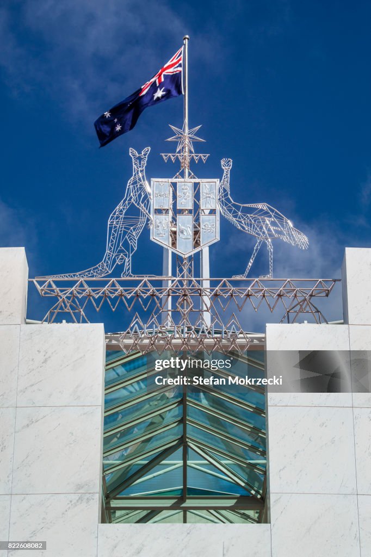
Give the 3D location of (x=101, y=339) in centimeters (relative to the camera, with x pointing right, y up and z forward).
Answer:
(-172, -126, 1855)

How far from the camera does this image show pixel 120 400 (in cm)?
2066

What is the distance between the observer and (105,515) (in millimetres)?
23562

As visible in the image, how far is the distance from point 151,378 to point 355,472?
5202 mm

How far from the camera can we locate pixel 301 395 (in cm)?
1825

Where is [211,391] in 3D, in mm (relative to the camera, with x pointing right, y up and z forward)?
(599, -2630, 20859)

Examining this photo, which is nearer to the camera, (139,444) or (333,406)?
(333,406)

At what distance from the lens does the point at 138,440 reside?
856 inches

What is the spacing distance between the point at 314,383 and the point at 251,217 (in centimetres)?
551

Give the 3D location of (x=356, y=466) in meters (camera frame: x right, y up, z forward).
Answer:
(3.39, -3.73, 17.86)

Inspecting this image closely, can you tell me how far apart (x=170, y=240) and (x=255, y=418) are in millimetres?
4616

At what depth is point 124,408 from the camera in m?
20.8

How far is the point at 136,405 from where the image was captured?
823 inches

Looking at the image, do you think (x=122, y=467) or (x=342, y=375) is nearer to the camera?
(x=342, y=375)

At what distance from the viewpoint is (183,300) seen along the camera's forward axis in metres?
19.7

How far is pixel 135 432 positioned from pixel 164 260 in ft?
15.5

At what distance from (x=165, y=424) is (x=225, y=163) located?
6818 mm

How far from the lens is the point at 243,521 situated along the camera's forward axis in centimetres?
2564

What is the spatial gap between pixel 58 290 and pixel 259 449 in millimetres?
6385

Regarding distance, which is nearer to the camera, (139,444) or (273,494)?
(273,494)

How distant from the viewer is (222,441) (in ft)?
72.8
